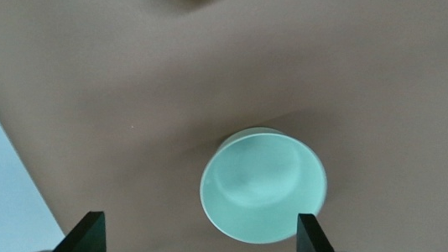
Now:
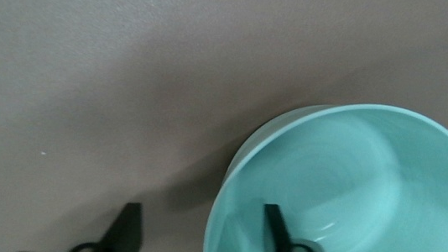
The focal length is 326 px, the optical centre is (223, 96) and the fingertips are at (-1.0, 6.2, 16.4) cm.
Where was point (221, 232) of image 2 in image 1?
[210, 177]
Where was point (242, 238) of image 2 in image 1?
[219, 183]
